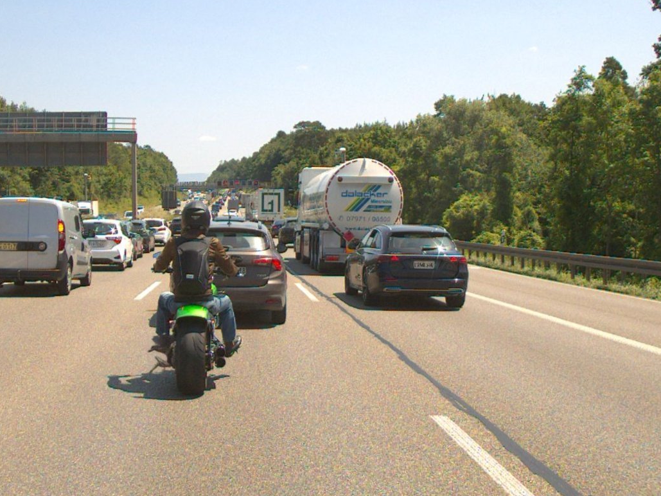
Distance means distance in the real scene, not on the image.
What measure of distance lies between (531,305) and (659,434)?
12.3m

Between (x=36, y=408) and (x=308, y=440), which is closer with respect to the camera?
(x=308, y=440)

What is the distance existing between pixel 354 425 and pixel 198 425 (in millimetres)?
1176

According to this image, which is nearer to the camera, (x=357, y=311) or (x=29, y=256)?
(x=357, y=311)

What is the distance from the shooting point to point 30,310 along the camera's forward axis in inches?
671

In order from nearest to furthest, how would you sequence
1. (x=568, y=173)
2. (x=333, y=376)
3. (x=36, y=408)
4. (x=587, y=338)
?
(x=36, y=408) < (x=333, y=376) < (x=587, y=338) < (x=568, y=173)

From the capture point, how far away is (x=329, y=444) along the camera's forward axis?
7199 mm

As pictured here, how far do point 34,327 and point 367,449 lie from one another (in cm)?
858

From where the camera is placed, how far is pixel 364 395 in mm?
9240

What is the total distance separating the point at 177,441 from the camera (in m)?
8.77

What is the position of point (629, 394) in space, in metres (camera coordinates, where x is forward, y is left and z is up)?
(9.59, -2.67, -1.26)

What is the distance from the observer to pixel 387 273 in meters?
18.6

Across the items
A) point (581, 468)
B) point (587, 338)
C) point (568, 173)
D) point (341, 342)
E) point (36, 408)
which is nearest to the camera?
point (581, 468)

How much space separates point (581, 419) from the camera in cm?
843

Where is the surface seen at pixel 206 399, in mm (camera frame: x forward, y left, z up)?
(8866, 1065, -1237)

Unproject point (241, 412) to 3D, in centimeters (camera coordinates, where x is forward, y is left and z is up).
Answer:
(832, 71, -125)

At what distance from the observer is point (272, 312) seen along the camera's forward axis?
611 inches

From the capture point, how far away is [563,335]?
14.6 meters

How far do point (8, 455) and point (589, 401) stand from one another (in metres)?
4.96

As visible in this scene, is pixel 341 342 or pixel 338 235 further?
pixel 338 235

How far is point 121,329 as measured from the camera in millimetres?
14313

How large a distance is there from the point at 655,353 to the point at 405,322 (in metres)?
4.28

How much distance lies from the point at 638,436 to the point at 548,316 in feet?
33.5
